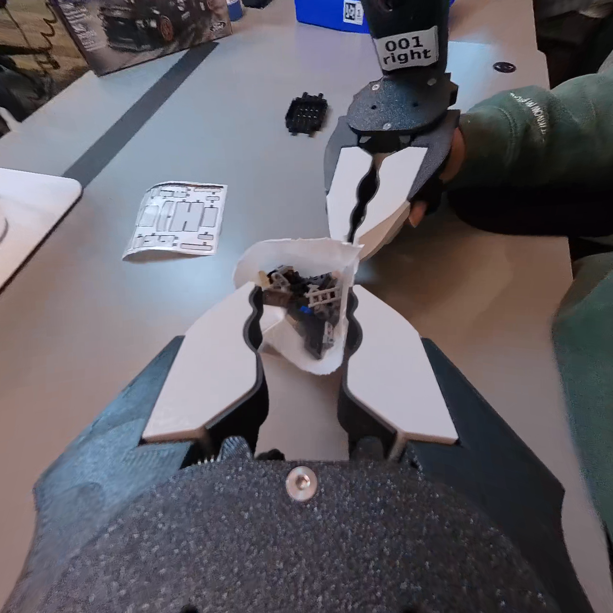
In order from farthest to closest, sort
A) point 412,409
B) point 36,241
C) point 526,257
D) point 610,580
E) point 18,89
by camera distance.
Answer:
point 18,89 > point 36,241 > point 526,257 > point 610,580 > point 412,409

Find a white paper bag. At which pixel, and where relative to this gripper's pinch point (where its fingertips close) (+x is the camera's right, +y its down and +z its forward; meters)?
[298, 252], offset (-0.004, -0.025, 0.023)

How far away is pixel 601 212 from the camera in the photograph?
0.862ft

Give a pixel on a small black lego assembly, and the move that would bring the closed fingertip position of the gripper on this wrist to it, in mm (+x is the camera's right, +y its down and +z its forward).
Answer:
[306,114], offset (2, -272, 233)

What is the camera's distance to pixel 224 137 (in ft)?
1.202

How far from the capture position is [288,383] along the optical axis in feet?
0.711

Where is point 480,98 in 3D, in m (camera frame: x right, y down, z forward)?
(0.261, -0.313, 0.386)

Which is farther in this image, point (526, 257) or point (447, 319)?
point (526, 257)

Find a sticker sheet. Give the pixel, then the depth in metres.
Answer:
(176, 219), 0.293 metres

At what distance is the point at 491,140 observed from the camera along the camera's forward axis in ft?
0.736

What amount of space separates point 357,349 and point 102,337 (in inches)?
10.15

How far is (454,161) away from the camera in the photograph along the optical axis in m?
0.222

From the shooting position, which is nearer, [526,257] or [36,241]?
[526,257]

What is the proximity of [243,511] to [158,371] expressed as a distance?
0.048 metres

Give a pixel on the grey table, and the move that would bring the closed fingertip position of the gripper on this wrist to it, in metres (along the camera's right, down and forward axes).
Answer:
(232, 99), offset (-0.117, -0.318, 0.264)

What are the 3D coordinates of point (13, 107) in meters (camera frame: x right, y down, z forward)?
(-0.476, -0.325, 0.419)

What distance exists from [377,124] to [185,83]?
43.2 centimetres

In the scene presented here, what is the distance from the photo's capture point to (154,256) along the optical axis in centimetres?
27.9

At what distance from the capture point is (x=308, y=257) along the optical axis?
0.168 meters

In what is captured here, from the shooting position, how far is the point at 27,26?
2.286 m

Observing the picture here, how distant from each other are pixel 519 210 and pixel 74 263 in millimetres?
473
